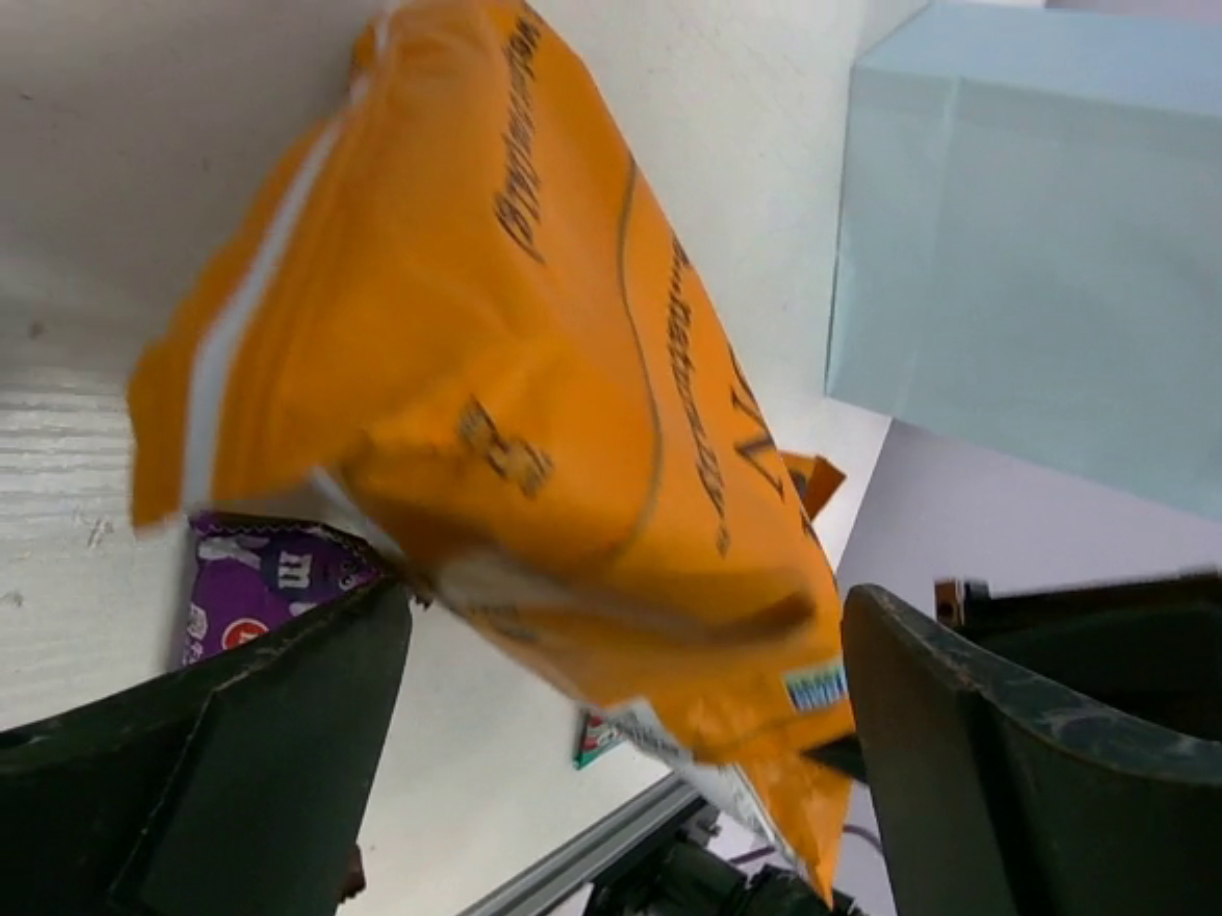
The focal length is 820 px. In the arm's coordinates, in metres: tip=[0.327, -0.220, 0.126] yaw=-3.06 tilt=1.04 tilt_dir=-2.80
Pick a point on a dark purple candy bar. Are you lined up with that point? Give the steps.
Dark purple candy bar: pixel (265, 571)
Spot straight below the gripper: (621, 599)
Gap right in the picture ≈ -0.016 m
Gap up in the picture ≈ -0.025 m, after correcting for the viewing angle (in raw pixels, the point is above the landing spot)
Picture right, in the arm's axes = (cos(yaw), sin(yaw)) = (cos(-3.06), sin(-3.06)) = (-0.997, -0.082)
Picture up, in the arm's axes = (-sin(yaw), cos(yaw)) = (0.082, -0.997)
Move = gap right * picture right + gap up * picture up = -0.016 * (-0.997, -0.082) + (-0.025) * (0.082, -0.997) = (0.014, 0.026) m
Goal = tip + move = (0.327, -0.220) + (0.014, 0.026) = (0.341, -0.194) m
Distance to move = sqrt(0.014^2 + 0.026^2) = 0.030 m
Lined up (within 0.02 m)? 0.030 >= 0.02, so no
